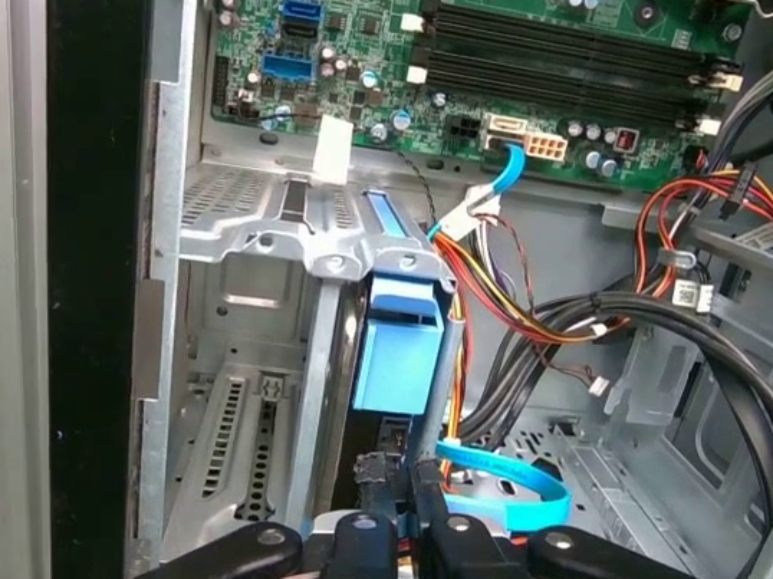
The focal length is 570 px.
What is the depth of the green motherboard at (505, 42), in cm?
26.2
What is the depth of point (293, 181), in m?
0.26
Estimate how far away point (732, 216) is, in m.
0.28
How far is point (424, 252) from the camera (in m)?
0.15
